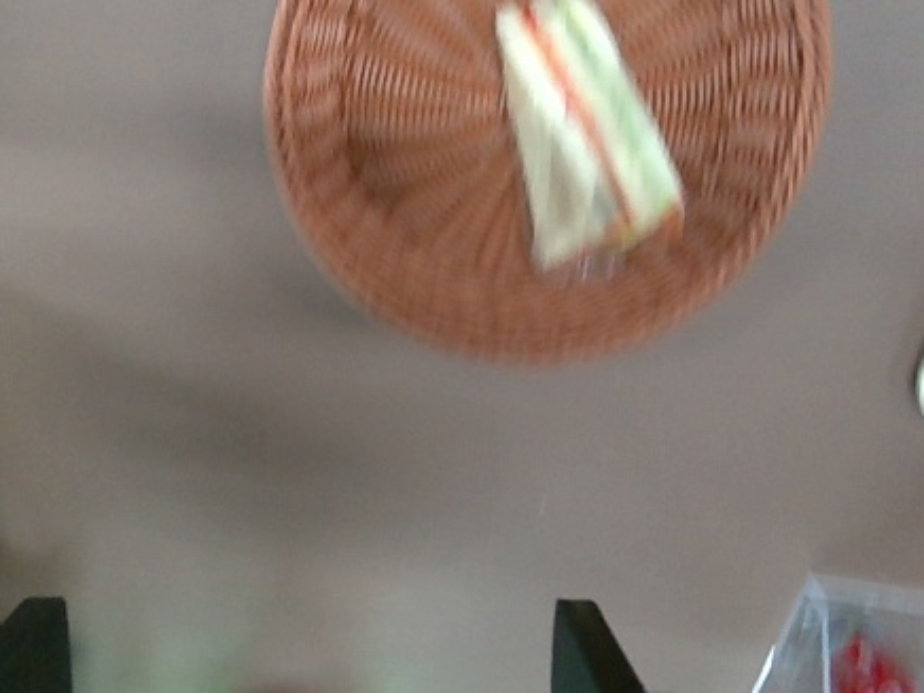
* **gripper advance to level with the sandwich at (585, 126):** 25.6 cm.
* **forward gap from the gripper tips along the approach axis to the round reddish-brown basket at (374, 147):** 35.4 cm.
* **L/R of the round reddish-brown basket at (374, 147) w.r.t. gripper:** Right.
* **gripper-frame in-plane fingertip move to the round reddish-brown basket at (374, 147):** Right 1.1 cm and up 11.6 cm.
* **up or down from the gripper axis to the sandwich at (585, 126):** Up.
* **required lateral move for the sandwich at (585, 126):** Right.
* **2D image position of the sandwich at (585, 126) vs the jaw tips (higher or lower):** Higher.
